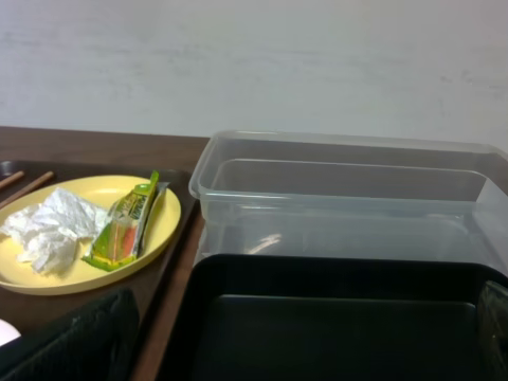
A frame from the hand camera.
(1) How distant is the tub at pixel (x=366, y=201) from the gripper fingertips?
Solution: roughly 0.193 m
